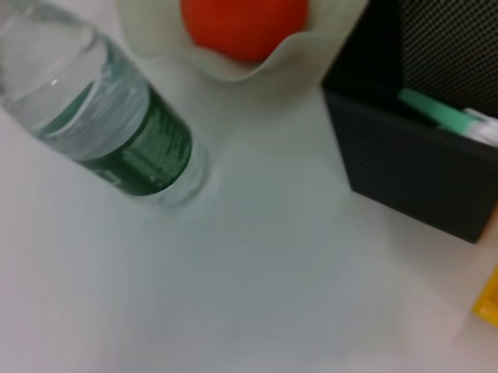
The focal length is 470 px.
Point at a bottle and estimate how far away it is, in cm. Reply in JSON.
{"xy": [73, 91], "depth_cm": 19.7}
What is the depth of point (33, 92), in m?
0.19
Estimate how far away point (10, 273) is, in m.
0.31
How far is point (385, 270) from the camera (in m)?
0.25
